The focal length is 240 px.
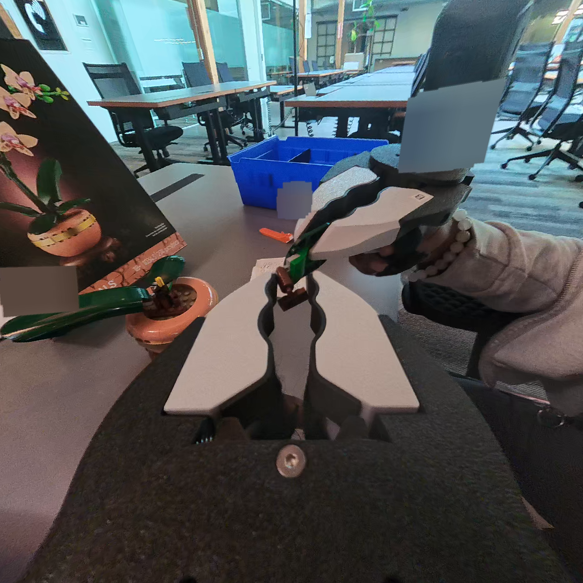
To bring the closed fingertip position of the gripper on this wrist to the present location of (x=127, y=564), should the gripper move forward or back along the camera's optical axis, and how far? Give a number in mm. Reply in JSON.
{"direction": "back", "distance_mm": 106}

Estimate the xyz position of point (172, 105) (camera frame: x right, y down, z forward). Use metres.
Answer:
(-1.015, -1.595, 2.094)

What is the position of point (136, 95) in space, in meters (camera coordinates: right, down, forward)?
(-1.508, -1.910, 2.384)

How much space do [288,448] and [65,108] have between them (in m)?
0.42

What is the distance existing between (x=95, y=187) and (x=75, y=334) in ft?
0.58

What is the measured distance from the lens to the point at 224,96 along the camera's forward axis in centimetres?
266.9

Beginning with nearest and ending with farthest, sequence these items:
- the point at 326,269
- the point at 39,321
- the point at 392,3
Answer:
the point at 39,321, the point at 326,269, the point at 392,3

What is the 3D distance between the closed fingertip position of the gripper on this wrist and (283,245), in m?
0.29

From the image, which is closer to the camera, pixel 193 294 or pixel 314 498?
pixel 314 498

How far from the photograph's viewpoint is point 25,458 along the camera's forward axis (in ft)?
0.66

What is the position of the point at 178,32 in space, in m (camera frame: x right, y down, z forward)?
(-2.112, -4.852, 4.579)

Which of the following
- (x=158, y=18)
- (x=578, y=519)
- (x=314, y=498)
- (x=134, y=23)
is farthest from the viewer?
(x=158, y=18)

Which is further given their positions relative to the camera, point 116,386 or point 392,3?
point 392,3

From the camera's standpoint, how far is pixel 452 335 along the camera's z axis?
1113mm

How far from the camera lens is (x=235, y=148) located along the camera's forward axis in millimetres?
3764

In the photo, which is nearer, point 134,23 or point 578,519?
point 578,519

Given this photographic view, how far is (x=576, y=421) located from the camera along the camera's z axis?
27.8 centimetres

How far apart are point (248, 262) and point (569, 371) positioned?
40.4 centimetres

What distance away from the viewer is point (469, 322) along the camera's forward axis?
0.34m

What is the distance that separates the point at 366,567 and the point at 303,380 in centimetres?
20.9

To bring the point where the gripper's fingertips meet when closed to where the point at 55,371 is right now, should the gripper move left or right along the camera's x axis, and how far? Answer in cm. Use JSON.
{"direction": "left", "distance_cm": 25.0}

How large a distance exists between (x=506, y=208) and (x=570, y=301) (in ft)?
8.00

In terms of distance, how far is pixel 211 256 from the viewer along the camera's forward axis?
1.347 ft

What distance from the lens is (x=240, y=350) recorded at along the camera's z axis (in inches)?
3.15

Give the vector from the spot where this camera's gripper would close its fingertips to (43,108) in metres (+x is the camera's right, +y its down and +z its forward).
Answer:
(-0.267, -0.189, 0.120)

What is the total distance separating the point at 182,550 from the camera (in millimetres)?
39

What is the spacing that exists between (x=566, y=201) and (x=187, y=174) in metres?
2.98
